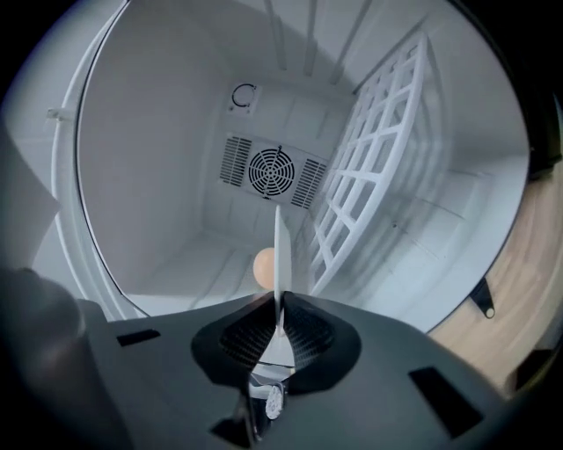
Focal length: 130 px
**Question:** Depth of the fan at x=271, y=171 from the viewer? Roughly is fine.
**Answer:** Roughly 22 cm.

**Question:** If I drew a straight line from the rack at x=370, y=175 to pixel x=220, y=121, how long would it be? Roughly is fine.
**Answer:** Roughly 26 cm.

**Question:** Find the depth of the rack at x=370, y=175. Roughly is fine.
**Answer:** Roughly 7 cm.

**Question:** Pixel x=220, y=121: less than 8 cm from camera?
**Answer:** No.

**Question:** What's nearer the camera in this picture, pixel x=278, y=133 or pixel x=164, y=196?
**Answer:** Pixel x=164, y=196.

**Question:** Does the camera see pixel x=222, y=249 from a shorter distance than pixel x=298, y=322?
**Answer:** No.

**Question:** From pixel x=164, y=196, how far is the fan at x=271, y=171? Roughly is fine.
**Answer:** Roughly 18 cm.

